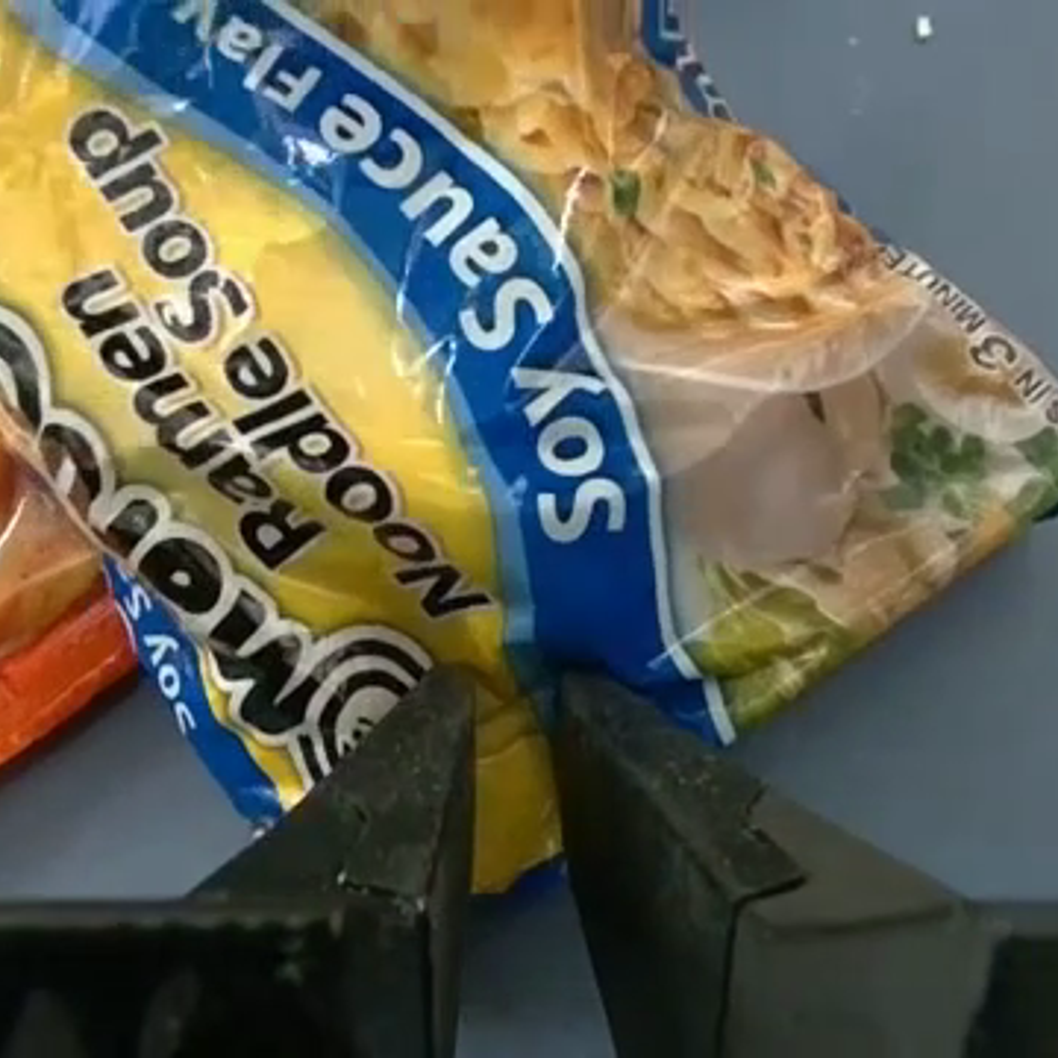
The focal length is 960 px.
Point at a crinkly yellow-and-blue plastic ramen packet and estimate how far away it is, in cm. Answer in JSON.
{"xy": [489, 392], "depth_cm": 9.2}
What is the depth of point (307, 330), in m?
0.092
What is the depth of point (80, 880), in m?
0.124
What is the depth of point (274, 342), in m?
0.091
